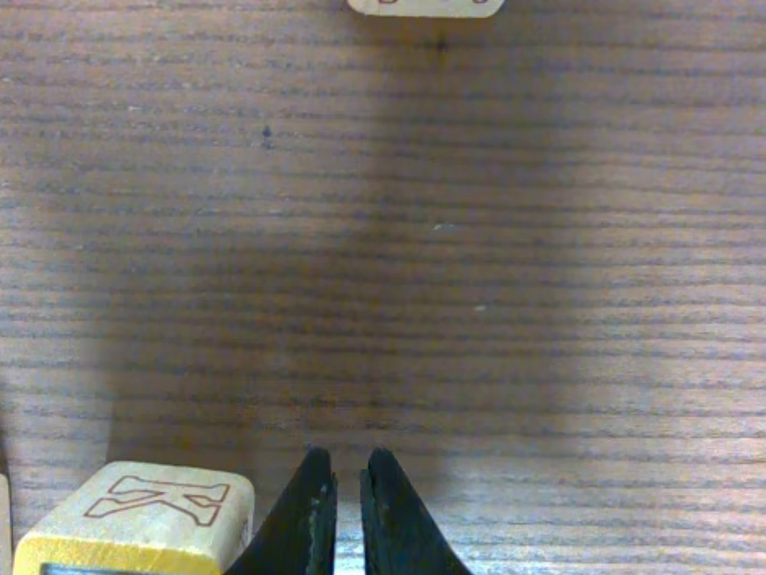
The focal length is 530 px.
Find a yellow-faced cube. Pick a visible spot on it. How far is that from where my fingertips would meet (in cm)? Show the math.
Where the fingertips would meet: pixel (339, 480), depth ~ 9.5 cm
Yellow-faced cube: pixel (150, 528), depth ~ 8.0 cm
Ahead = object depth - fingertip depth = 8.0 - 9.5 = -1.5 cm
Right of the fingertips ~ -2.9 cm
Down from the fingertips ~ 0.2 cm
Distance = sqrt(ahead**2 + right**2 + down**2) = sqrt((-1.5)**2 + (-2.9)**2 + 0.2**2) = 3.3 cm
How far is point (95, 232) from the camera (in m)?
0.102
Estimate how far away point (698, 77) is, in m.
0.105
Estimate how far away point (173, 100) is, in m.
0.102
